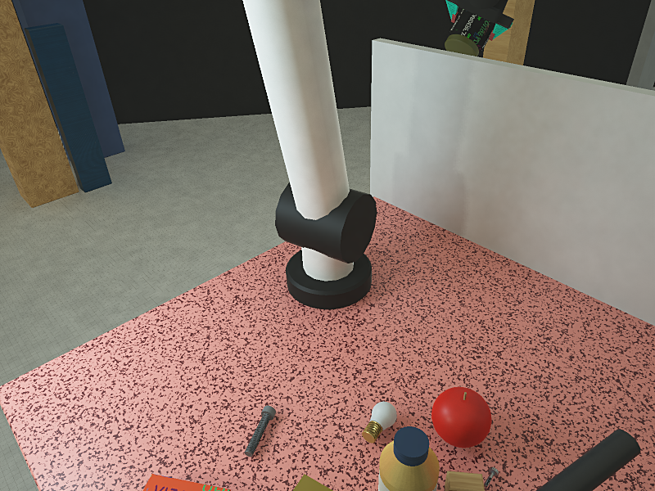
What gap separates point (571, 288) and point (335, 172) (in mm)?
410

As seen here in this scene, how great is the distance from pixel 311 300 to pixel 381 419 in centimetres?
22.4

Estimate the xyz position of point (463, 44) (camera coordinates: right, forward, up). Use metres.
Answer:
(0.261, 0.970, 0.388)

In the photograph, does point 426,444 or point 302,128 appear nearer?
point 426,444

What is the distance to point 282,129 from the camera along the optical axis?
584mm

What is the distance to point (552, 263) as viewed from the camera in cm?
76.6

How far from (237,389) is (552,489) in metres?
0.37

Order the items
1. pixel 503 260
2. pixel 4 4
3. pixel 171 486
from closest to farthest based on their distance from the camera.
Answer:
pixel 171 486 → pixel 503 260 → pixel 4 4

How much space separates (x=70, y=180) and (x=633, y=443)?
8.879 ft

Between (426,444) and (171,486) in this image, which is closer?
(426,444)

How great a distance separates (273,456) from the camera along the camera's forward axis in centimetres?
54.4

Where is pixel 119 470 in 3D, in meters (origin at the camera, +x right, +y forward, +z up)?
(-0.221, 0.536, -0.240)

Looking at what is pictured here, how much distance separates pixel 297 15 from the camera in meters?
0.49

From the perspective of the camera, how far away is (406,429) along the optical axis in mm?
440

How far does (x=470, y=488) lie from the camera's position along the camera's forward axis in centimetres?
47.9

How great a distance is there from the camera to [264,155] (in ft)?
9.53

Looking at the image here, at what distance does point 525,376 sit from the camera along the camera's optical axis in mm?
622
